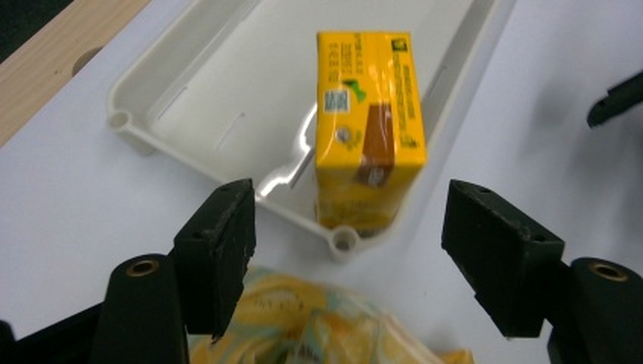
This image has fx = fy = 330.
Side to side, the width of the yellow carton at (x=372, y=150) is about 0.04 meters.
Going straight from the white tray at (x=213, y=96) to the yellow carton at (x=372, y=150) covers 0.18 meters.
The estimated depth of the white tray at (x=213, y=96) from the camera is 0.26 meters.
